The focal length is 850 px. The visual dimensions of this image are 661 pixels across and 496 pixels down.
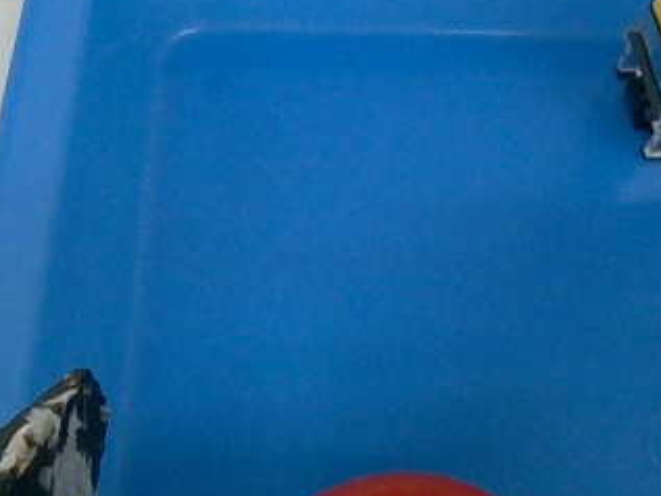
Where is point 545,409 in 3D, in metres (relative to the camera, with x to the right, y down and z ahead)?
(0.043, 0.032, 0.167)

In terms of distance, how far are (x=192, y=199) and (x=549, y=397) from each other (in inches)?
3.38

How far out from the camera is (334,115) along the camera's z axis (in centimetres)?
19.7

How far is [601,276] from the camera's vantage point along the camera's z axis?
0.18 meters

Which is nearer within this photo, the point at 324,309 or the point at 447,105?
the point at 324,309

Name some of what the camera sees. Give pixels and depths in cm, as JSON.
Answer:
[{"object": "shallow blue plastic tray", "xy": [328, 207], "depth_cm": 18.5}]

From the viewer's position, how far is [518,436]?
0.538 ft

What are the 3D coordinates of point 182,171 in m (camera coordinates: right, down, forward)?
(-0.033, -0.017, 0.187)

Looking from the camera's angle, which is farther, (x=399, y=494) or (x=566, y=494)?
(x=566, y=494)

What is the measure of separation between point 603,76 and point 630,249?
48 millimetres

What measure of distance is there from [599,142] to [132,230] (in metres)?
0.11

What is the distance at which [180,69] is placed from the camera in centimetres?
20.0

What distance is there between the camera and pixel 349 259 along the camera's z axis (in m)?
0.18

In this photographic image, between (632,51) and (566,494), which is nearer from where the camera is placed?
(566,494)

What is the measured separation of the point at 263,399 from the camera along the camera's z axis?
165 millimetres

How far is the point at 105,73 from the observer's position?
183 millimetres

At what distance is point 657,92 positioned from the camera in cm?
18.2
